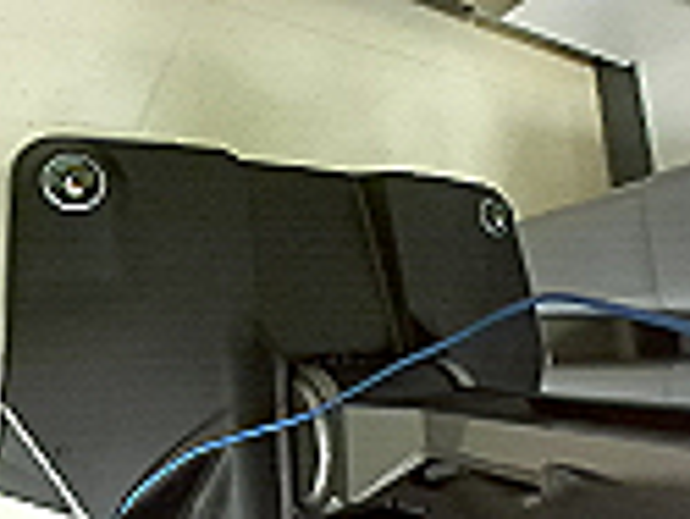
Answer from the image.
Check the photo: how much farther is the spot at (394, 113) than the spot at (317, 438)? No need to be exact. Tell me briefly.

665 mm more distance.

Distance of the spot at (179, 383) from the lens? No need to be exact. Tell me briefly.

443 mm or so.

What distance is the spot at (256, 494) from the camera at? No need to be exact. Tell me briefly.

It's roughly 433 mm from the lens.

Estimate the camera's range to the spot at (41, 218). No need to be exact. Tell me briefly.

Its depth is about 423 mm.

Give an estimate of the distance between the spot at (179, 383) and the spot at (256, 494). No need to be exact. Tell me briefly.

118 mm or so.

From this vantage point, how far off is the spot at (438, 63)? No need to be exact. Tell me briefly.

1172 mm.

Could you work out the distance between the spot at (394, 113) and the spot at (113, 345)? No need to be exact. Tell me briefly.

approx 814 mm

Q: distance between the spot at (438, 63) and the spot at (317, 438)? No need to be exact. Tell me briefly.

roughly 996 mm

